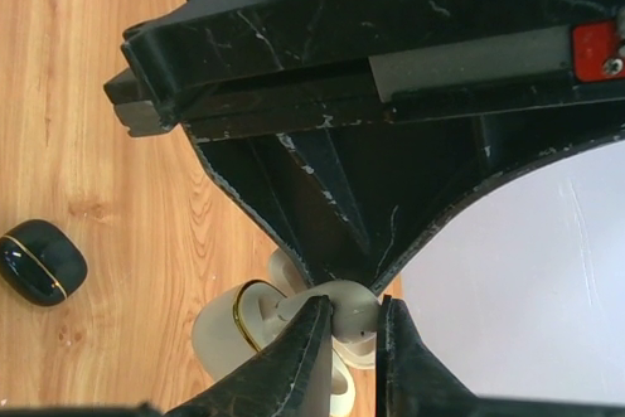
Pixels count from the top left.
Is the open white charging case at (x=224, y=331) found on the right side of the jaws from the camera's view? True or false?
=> false
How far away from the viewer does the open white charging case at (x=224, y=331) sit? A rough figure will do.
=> 17 cm
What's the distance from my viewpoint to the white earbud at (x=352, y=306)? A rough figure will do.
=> 15 cm
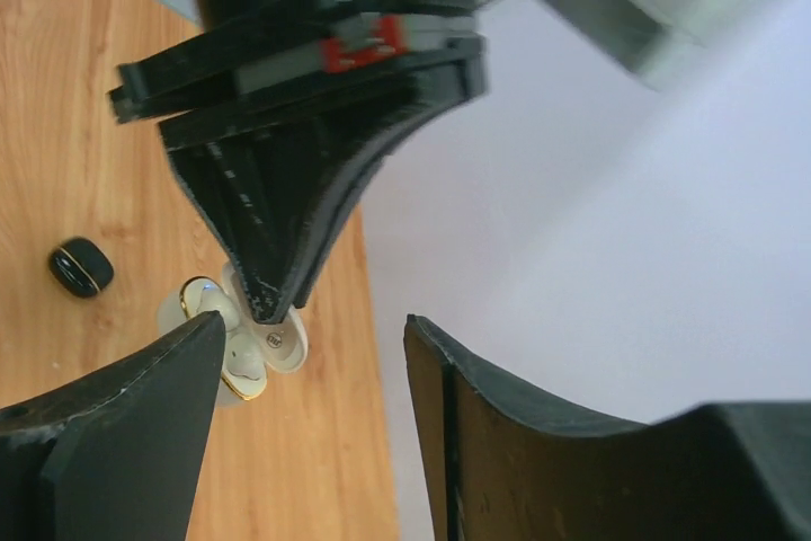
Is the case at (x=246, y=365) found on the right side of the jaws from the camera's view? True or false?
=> false
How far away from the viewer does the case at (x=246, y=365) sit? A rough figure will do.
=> 19 cm
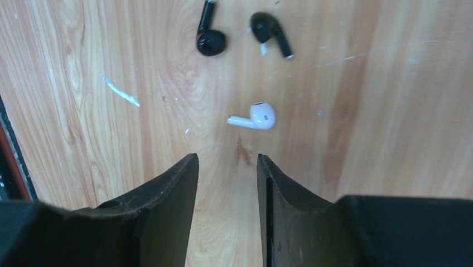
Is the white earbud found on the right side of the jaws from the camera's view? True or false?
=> true
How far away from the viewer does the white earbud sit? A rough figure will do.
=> 15 cm
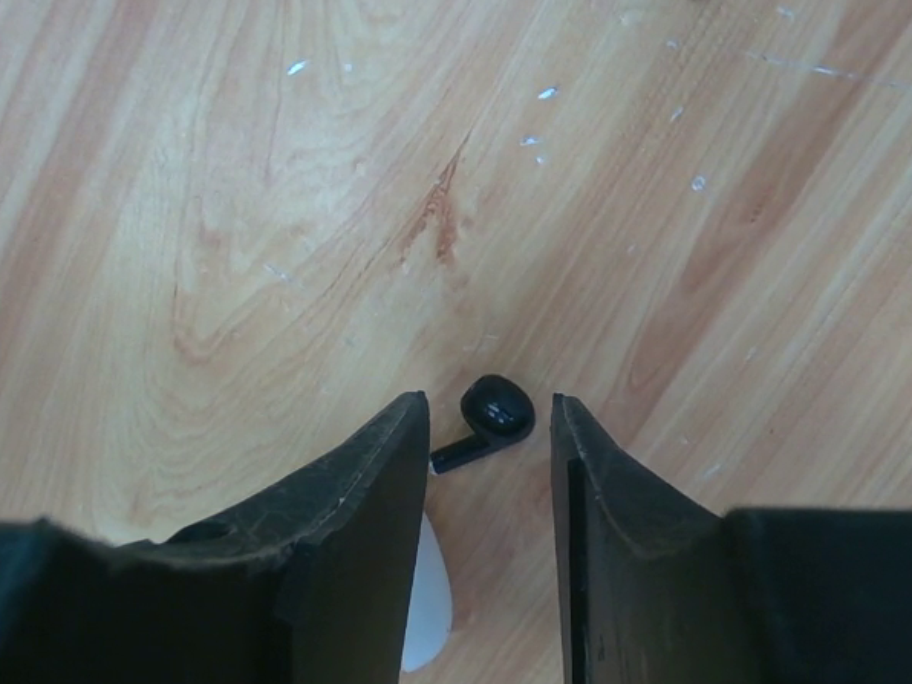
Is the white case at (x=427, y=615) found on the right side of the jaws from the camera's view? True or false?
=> false
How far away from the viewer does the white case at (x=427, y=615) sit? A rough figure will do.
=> 16 cm
